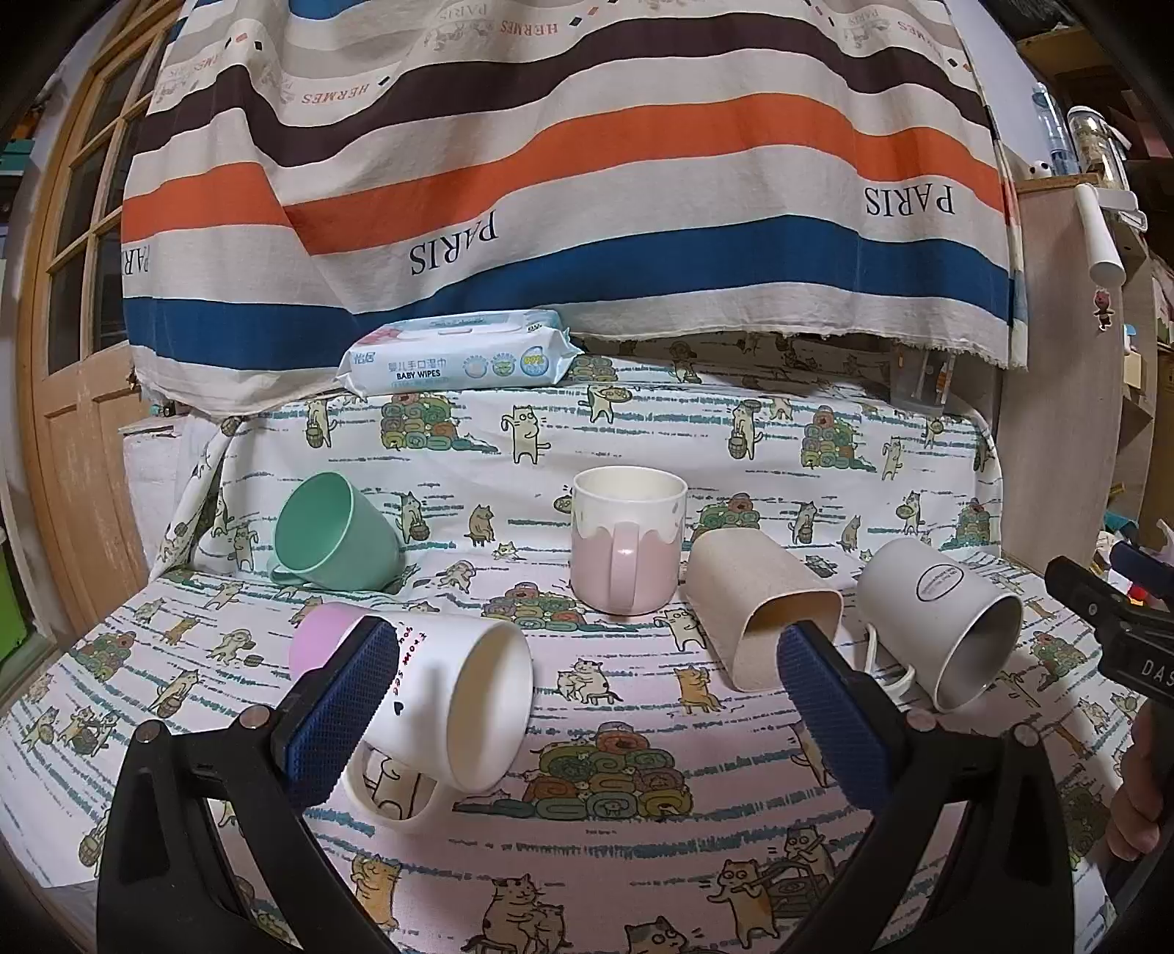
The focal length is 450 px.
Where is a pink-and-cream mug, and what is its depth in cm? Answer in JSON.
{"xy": [625, 511], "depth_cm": 28.9}
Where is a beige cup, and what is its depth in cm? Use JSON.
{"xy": [748, 588], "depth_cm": 23.7}
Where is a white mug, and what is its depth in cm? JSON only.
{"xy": [939, 617], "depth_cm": 19.1}
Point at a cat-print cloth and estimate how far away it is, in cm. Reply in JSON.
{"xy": [666, 809], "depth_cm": 16.2}
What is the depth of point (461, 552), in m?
0.39
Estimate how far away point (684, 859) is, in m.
0.14
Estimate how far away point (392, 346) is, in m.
0.35
